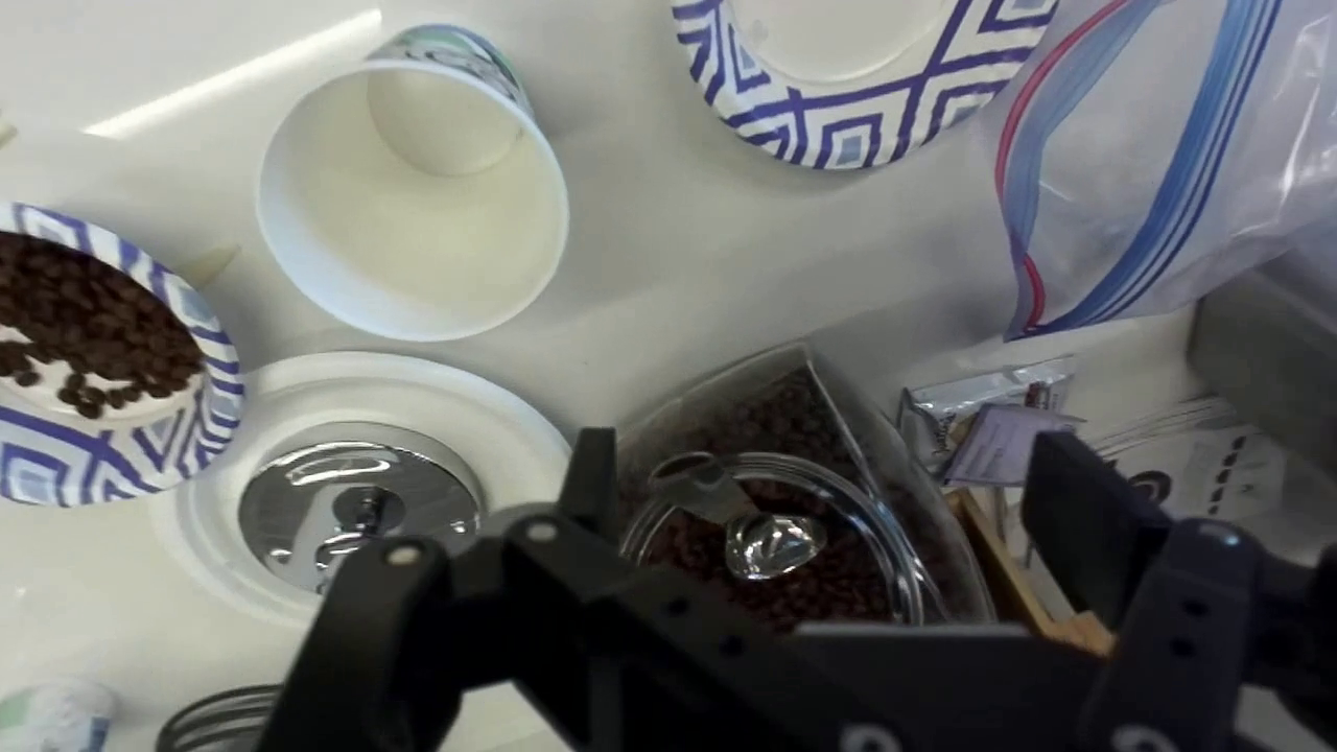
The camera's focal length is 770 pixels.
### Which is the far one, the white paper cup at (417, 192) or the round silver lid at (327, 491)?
the round silver lid

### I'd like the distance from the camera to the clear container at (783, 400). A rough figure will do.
around 34 cm

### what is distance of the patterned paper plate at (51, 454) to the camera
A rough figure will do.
around 35 cm

